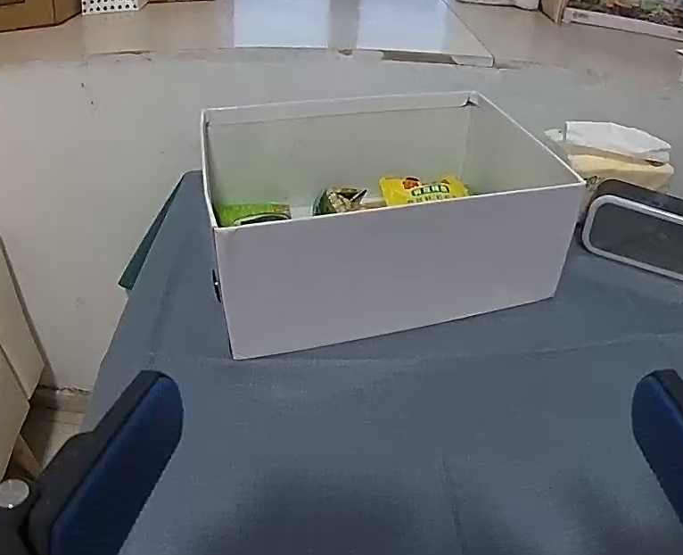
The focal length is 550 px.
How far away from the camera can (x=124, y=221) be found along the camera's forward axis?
0.764 m

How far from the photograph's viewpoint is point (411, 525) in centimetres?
30.6

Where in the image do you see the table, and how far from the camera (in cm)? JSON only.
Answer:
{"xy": [331, 490], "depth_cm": 32.6}

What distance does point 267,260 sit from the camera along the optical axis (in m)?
0.355

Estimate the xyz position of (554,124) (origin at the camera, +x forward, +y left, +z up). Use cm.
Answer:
(67.3, -28.3, 20.2)

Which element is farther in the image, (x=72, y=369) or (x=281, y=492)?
(x=72, y=369)

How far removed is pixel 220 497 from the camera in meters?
0.319

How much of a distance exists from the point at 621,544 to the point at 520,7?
3.123 ft

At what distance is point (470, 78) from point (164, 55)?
15.14 inches

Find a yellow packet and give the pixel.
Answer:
(423,188)

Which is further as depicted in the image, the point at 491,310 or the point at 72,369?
the point at 72,369

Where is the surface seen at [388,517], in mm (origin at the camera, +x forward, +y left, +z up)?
(311, -25, -147)

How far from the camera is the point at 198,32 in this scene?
2.252 ft

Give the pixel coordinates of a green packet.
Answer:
(254,212)

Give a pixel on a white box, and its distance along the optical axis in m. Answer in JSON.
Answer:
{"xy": [394, 263], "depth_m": 0.386}

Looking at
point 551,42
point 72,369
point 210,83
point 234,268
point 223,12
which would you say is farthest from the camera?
point 72,369

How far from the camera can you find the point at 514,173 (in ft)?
1.614

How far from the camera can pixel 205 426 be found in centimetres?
36.0

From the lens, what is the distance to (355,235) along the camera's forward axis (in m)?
0.362

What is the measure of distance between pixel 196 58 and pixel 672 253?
58.4 centimetres

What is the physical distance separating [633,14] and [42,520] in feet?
3.637
